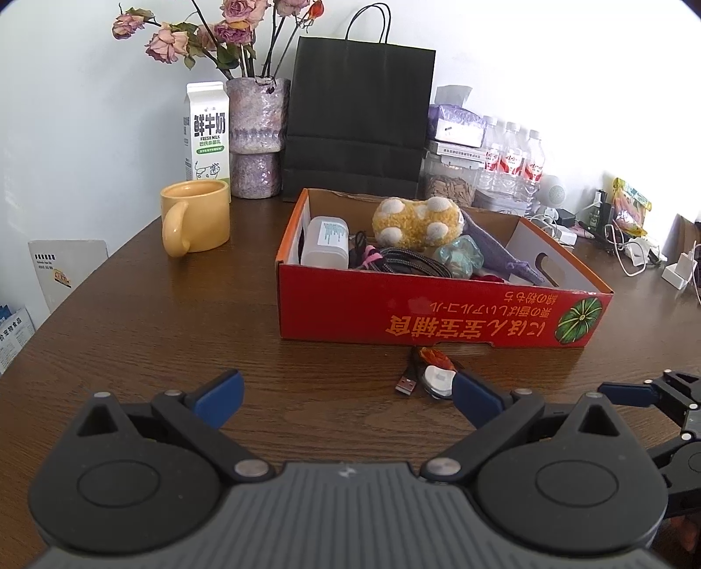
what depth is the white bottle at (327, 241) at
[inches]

11.3 in

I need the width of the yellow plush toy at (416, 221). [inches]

2.2 in

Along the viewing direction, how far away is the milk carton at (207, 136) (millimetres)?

483 mm

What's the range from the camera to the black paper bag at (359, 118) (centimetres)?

53.2 cm

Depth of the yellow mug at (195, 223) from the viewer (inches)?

14.5 in

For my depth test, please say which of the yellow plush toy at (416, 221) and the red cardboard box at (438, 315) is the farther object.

the yellow plush toy

